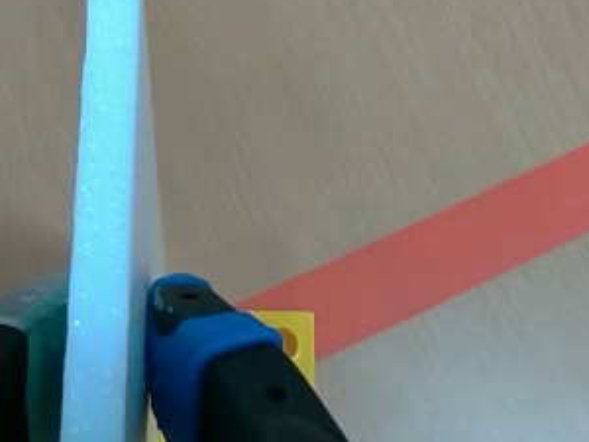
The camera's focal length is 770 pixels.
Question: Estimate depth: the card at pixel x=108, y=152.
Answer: I'd say 9 centimeters.

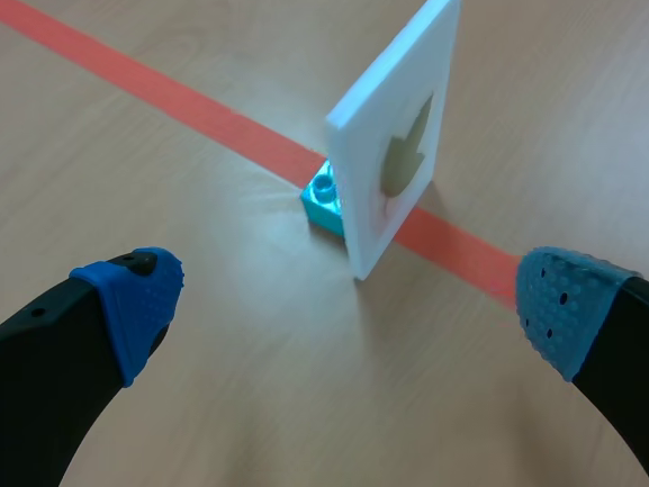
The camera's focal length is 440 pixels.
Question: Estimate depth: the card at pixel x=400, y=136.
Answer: I'd say 13 centimeters.

